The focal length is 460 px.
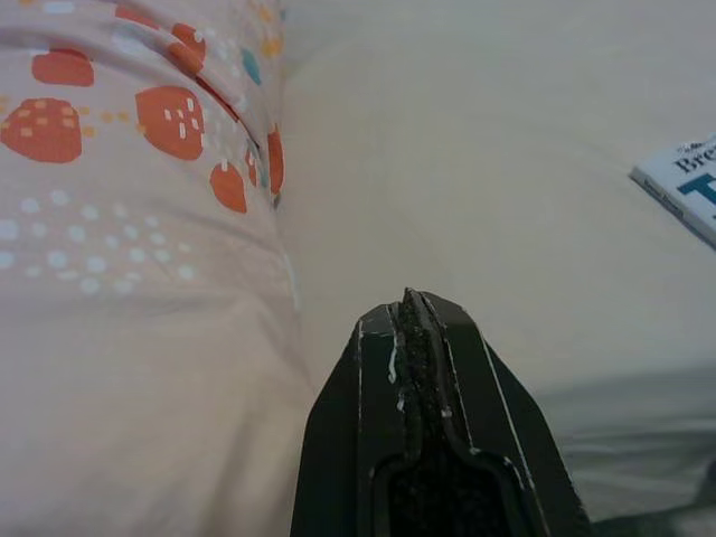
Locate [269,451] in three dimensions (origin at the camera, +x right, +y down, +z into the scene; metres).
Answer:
(-0.027, 0.051, 0.123)

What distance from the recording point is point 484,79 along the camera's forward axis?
311 mm

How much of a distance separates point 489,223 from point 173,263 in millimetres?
158

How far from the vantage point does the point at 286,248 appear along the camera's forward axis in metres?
0.238

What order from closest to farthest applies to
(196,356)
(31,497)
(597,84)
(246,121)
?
(31,497), (196,356), (246,121), (597,84)

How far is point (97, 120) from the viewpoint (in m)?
0.158

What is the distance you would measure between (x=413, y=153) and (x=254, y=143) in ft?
0.332

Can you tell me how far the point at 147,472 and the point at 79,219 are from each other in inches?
3.23

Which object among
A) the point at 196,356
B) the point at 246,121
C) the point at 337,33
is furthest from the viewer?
the point at 337,33

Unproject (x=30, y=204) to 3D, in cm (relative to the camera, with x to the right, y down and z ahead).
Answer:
(-10.5, -2.1, 13.5)

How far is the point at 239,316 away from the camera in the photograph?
0.475 feet

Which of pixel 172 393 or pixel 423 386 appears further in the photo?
pixel 172 393

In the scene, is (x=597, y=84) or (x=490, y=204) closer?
(x=490, y=204)

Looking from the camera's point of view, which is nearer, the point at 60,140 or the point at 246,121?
the point at 60,140

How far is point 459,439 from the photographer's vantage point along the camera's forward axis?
0.061 m

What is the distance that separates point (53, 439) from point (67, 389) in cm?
1.2

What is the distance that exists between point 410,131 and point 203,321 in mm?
198

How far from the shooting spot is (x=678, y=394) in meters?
0.186

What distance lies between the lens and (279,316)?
0.161 m

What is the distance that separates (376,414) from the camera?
6.4 centimetres

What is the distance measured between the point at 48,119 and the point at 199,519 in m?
0.141

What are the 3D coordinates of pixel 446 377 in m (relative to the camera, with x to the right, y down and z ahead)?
(0.013, 0.017, 0.069)

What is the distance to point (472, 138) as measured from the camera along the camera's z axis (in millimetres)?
274
